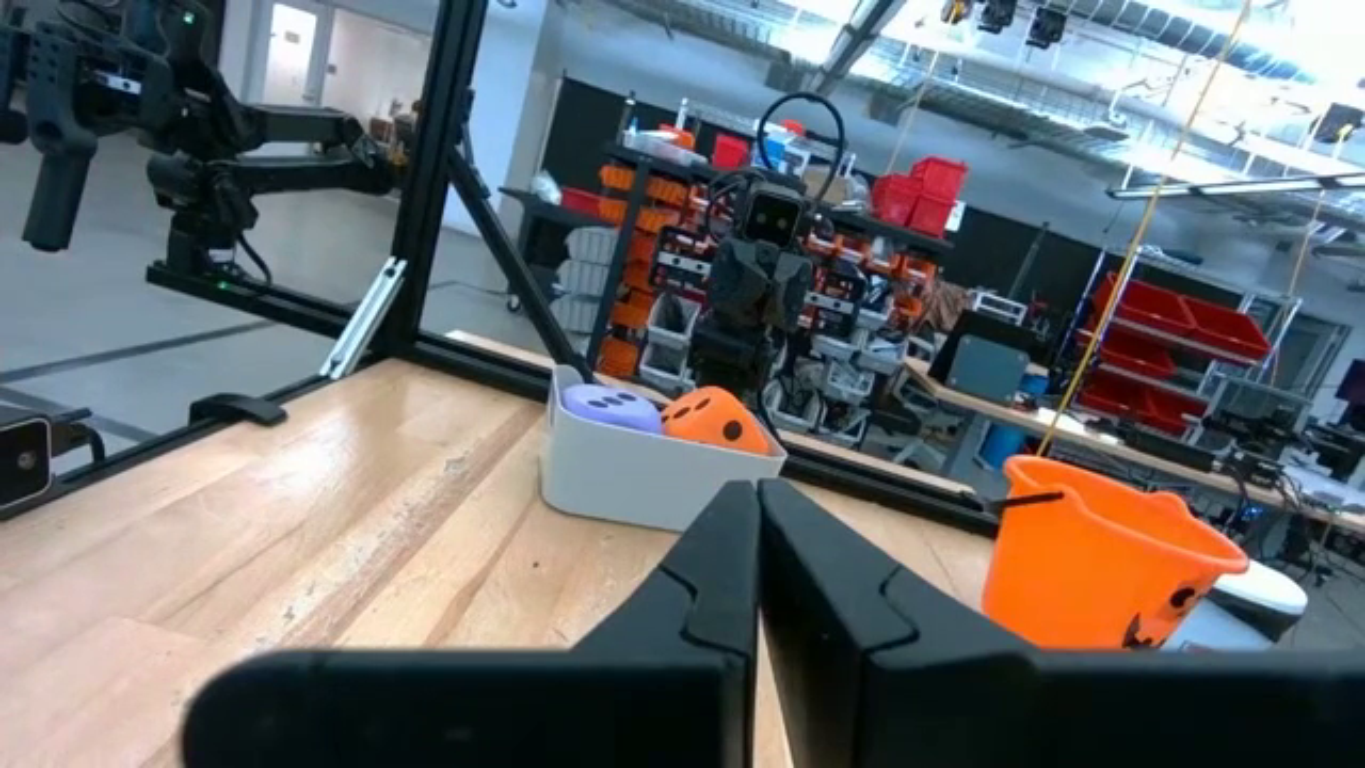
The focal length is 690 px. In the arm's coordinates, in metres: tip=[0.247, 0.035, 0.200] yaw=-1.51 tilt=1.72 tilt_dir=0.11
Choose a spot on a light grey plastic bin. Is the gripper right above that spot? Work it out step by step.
Light grey plastic bin: at (638, 481)
Going straight down, the gripper lands: below the image
Error right in the image ~ -0.008 m
Error up in the image ~ 0.406 m
Image right, in the arm's axes = (cos(yaw), sin(yaw)) = (cos(-1.51), sin(-1.51)) = (0.061, -0.998)
Image up, in the arm's axes = (-sin(yaw), cos(yaw)) = (0.998, 0.061)
Move = error right * image right + error up * image up = -0.008 * (0.061, -0.998) + 0.406 * (0.998, 0.061) = (0.405, 0.033) m
New position = tip + move = (0.247, 0.035) + (0.405, 0.033) = (0.652, 0.068) m
Distance to move = sqrt(0.405**2 + 0.033**2) = 0.406 m
Lined up (within 0.02 m)? 0.406 >= 0.02, so no
